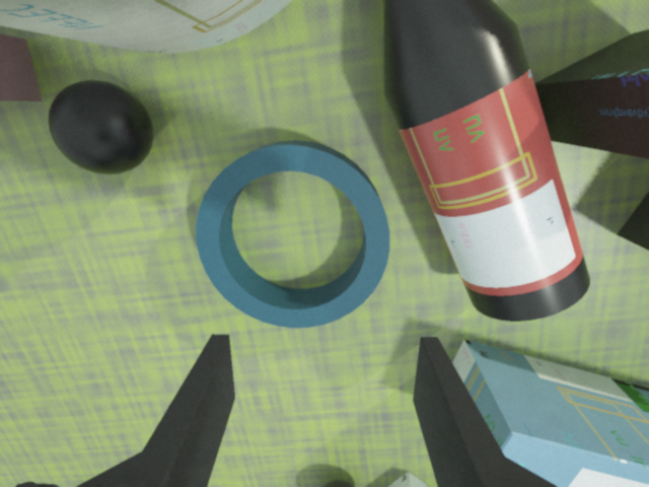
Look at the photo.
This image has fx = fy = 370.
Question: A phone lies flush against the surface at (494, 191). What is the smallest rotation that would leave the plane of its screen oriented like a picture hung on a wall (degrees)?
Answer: 77

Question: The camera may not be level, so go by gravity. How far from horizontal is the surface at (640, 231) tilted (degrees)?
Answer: 90

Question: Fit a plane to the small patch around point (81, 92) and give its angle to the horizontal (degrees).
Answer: 49

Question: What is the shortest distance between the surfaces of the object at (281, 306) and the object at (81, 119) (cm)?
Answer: 3.4

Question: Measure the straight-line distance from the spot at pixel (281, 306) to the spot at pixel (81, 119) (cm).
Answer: 12.7

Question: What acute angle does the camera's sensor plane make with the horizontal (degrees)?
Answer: 21

